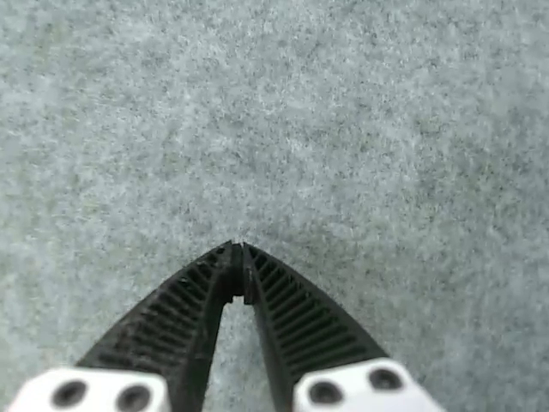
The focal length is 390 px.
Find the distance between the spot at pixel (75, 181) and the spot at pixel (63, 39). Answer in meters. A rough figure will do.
Approx. 0.06 m.

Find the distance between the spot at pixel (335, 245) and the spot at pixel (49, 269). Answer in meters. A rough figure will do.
Approx. 0.11 m.

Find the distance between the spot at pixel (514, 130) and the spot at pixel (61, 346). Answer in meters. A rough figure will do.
Approx. 0.18 m.

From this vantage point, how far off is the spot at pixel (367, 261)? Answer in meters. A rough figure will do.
Approx. 0.14 m.

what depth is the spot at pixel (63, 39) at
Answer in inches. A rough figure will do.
Approx. 6 in.

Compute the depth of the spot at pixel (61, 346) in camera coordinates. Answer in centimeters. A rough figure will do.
Approx. 14 cm.

